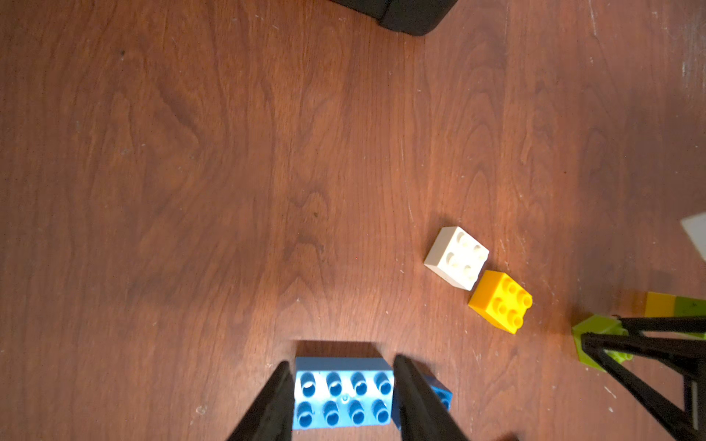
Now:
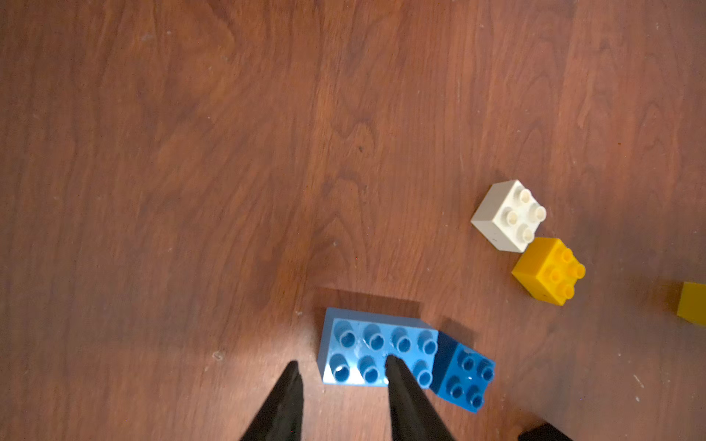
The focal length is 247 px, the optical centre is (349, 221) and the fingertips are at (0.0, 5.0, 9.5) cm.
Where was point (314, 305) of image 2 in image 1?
[283, 356]
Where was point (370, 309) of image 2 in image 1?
[335, 354]
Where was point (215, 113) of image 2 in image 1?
[186, 204]
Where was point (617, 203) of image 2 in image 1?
[568, 226]
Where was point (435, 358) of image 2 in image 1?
[392, 396]
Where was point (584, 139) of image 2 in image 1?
[528, 173]
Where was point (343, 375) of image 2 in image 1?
[307, 421]
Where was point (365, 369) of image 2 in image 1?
[327, 413]
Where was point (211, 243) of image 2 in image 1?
[189, 314]
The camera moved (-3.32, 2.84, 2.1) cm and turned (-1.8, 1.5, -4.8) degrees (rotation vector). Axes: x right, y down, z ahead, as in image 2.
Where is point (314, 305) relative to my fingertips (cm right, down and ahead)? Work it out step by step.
In image 1: (283, 356)
Lens distortion: small
Without the rotation = (283, 356) rotated by (1.8, -1.5, 4.8) degrees = (266, 341)
Shift in x = 266 - 314 = -48 px
Pixels from centre = 266 - 349 = -83 px
Depth = (focal length * move right - pixels from centre * move ahead) / shift = (247 * (-3.32) - (-83) * 2.1) / (-48) = (-820.04 - (-174.3)) / (-48) = -645.74 / (-48) = 13.5 cm
Right of the camera ≈ -1.9 cm
Down from the camera ≈ 4.3 cm
Offset = (right, down, depth) - fingertips = (-1.9, 4.3, 13.5) - (0.0, 5.0, 9.5) = (-1.9, -0.7, 4.0) cm
Would the fingertips close on that exact spot? no
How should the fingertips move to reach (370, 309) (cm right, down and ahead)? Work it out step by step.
In image 1: (335, 354)
Lens distortion: small
Without the rotation = (335, 354) rotated by (1.8, -1.5, 4.8) degrees = (318, 343)
Shift in x = 318 - 370 = -52 px
Pixels from centre = 318 - 349 = -31 px
Depth = (focal length * move right - pixels from centre * move ahead) / shift = (247 * (-3.32) - (-31) * 2.1) / (-52) = (-820.04 - (-65.1)) / (-52) = -754.94 / (-52) = 14.5 cm
Right of the camera ≈ 1.2 cm
Down from the camera ≈ 4.8 cm
Offset = (right, down, depth) - fingertips = (1.2, 4.8, 14.5) - (0.0, 5.0, 9.5) = (1.2, -0.2, 5.0) cm
Would the fingertips close on that exact spot? no
